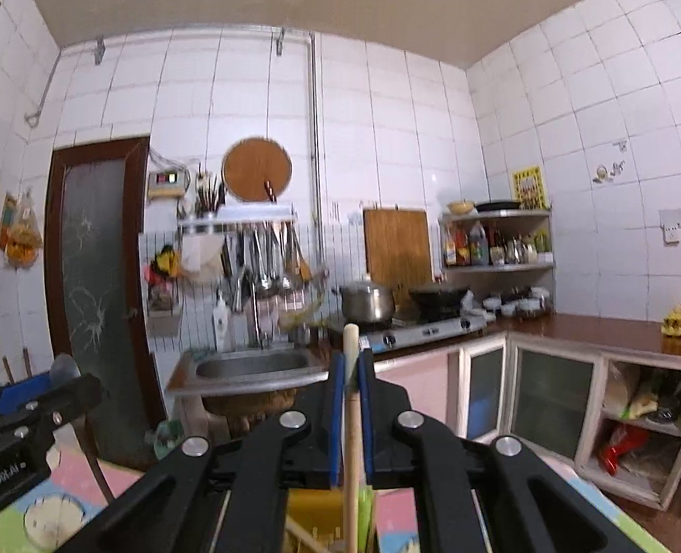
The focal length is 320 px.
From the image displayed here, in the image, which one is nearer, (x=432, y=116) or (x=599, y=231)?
(x=599, y=231)

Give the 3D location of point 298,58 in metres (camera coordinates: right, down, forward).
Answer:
(-0.271, -1.363, 1.639)

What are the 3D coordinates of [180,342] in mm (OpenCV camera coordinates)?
(-811, 332, 1436)

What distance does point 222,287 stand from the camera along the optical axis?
1.49 meters

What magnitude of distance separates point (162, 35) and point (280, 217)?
1.48 m

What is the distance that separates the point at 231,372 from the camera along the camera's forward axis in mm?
1125

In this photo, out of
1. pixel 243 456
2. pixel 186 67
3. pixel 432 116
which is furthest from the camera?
pixel 432 116

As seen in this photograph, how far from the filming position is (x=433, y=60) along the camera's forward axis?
2015 mm

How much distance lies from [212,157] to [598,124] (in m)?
2.18

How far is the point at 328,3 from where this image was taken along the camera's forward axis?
4.522 feet

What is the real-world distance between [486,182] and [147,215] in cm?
226.9

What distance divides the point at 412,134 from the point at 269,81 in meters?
0.98

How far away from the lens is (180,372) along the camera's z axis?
3.569 feet

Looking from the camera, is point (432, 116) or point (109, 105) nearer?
point (109, 105)

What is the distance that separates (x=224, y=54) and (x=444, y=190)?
5.542 feet

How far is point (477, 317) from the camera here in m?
1.45

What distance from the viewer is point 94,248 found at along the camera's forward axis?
4.224ft

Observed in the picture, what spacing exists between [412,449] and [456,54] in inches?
107.27

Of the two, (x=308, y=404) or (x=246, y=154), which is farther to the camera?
(x=246, y=154)

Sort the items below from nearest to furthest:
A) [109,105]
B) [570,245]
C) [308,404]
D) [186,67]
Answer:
[308,404] → [109,105] → [186,67] → [570,245]

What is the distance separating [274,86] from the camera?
159.4 centimetres

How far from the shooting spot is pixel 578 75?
1219mm

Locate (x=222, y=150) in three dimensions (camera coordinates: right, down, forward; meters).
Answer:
(-0.626, -0.664, 1.503)
